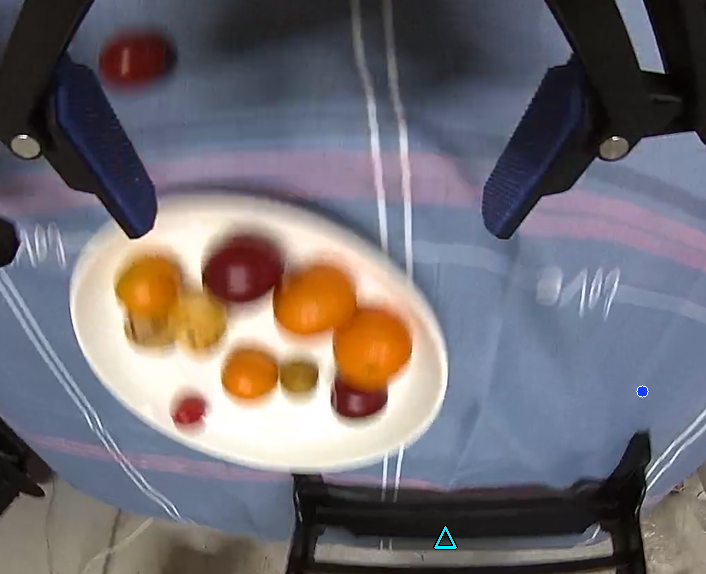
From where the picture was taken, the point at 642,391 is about 28cm away.
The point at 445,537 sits 36cm from the camera.
